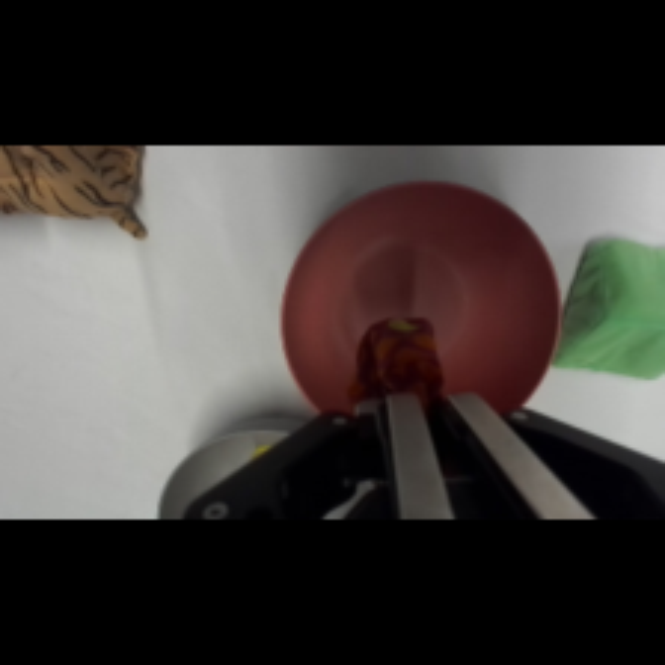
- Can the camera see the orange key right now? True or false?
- False.
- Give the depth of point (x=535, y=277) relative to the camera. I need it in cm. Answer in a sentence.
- The range from the camera to point (x=535, y=277) is 22.8 centimetres.
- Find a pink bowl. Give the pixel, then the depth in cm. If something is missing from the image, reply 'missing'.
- (x=417, y=268), 27.0 centimetres
